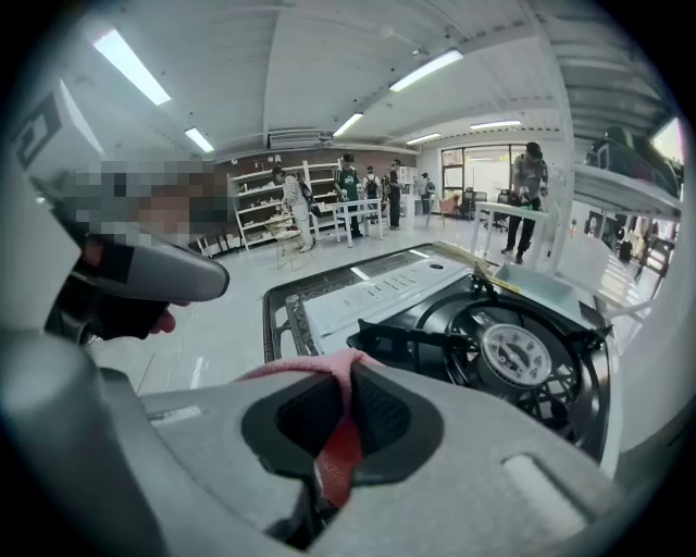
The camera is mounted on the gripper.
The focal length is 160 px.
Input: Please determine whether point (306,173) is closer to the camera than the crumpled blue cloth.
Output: Can't see any crumpled blue cloth
Input: Note to self: check how much farther point (318,251) is from the camera than the pink cloth @ (317,369). (Unit: feet)
Output: 9.2 feet
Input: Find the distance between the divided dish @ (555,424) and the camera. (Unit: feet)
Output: Divided dish not visible
Input: Point to the portable stove, then give the depth in feet.
Output: (370,293), 0.7 feet
